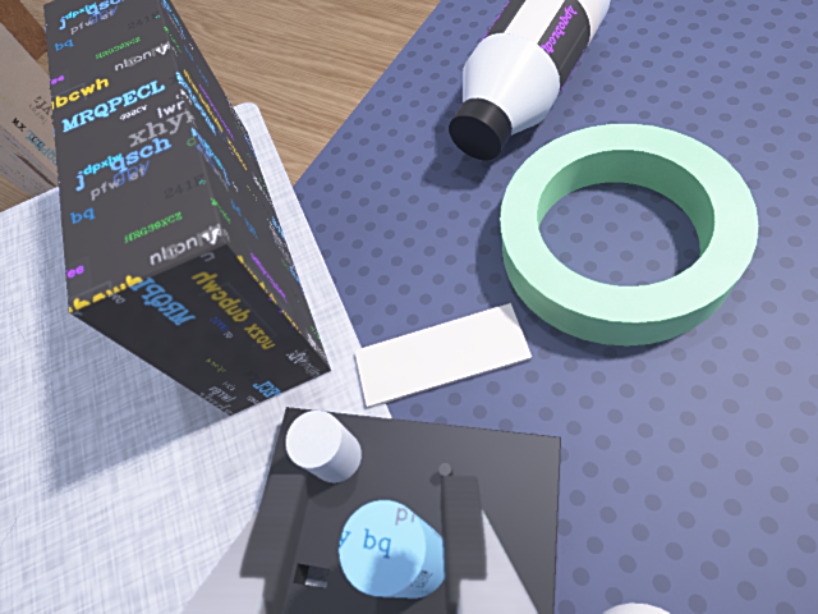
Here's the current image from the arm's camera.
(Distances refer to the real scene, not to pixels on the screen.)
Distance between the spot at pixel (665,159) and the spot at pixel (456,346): 13.2 cm
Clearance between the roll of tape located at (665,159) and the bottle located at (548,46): 1.5 cm
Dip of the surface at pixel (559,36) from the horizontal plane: 46°
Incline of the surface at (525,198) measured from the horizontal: 0°
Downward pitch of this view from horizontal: 60°
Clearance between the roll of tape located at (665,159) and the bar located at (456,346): 0.7 cm
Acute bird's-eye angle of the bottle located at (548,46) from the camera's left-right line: 60°
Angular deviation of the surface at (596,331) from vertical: 0°
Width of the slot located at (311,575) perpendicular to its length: 0.7 cm
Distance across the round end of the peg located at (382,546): 2.6 cm
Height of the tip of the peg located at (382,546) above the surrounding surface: 5.5 cm
